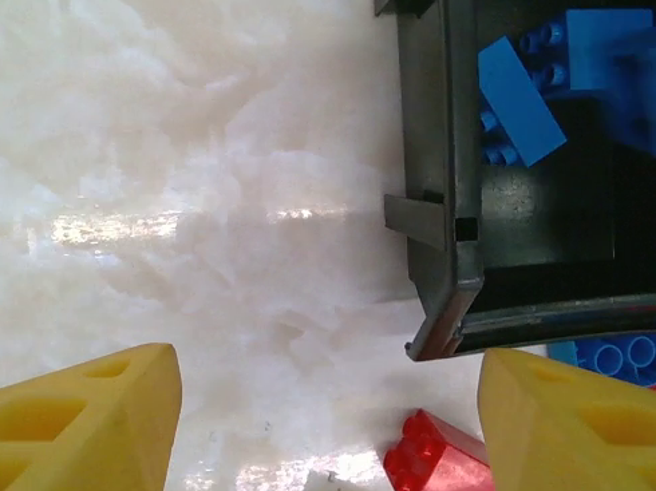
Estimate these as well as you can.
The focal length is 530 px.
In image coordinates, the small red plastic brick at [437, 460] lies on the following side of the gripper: right.
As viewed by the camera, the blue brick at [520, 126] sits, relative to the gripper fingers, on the right.
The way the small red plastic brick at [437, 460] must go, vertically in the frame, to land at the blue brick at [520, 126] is up.
